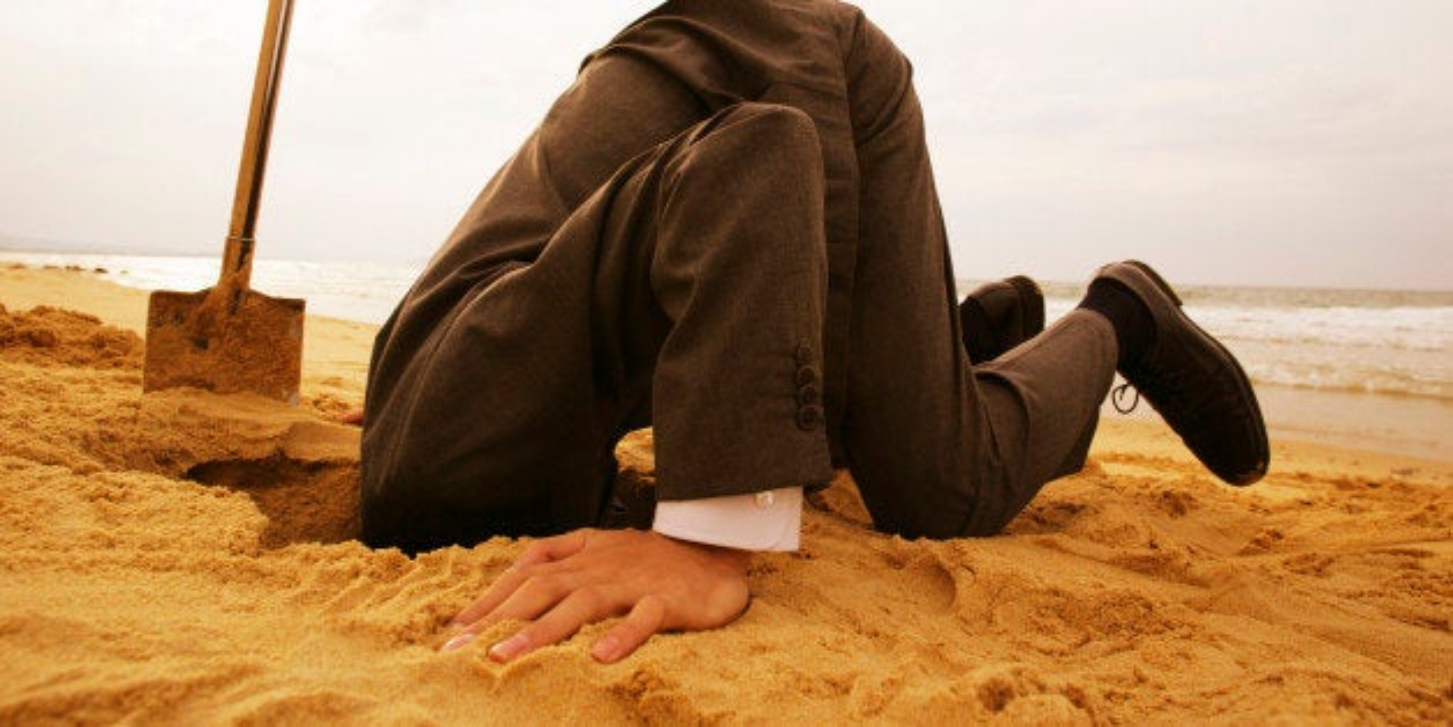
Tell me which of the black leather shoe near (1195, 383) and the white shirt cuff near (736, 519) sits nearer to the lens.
the white shirt cuff
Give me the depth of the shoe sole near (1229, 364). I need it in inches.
about 46.8 inches
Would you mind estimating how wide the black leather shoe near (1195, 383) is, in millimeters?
about 103 millimeters
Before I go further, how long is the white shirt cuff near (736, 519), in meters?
about 0.098 meters
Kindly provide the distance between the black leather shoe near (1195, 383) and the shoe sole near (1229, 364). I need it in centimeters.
about 4.6 centimeters
